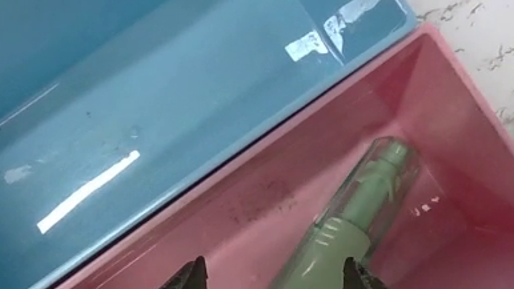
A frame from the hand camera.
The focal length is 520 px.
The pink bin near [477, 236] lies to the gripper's right.
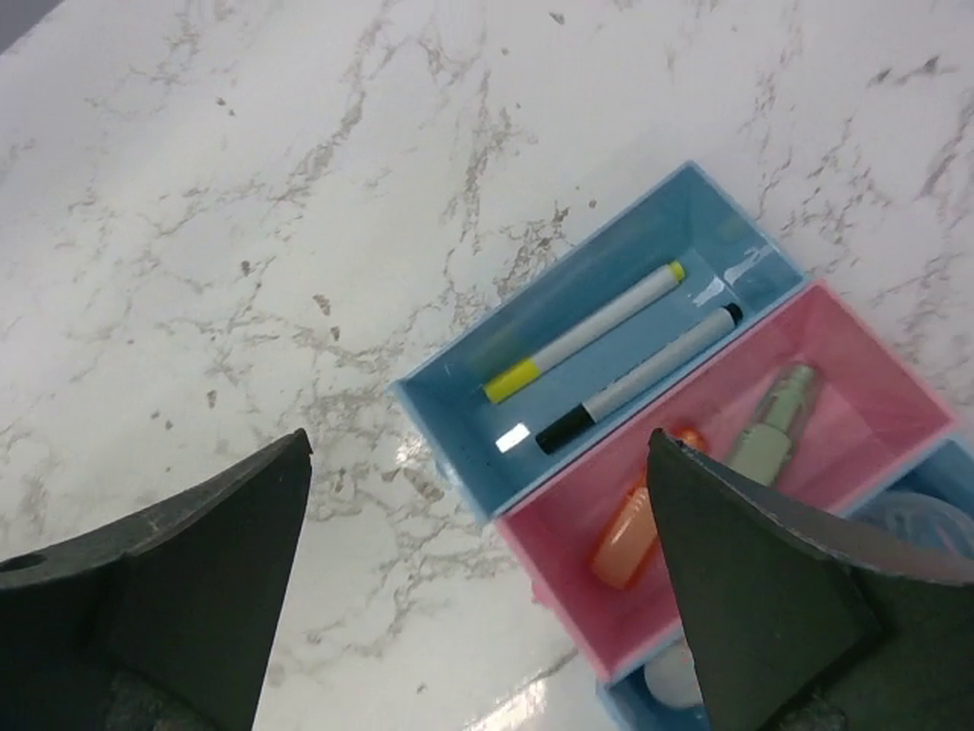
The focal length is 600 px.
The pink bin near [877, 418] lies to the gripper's right.
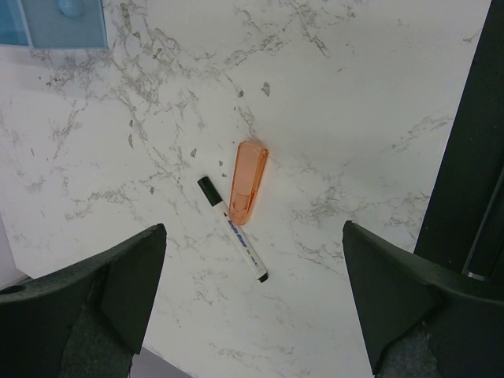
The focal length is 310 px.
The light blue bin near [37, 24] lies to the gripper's left.
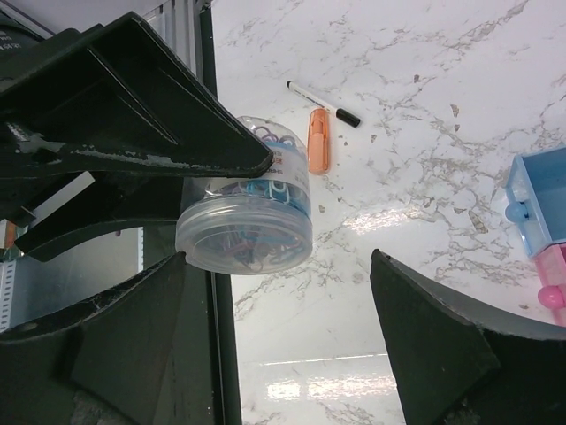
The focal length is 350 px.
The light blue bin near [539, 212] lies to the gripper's right.
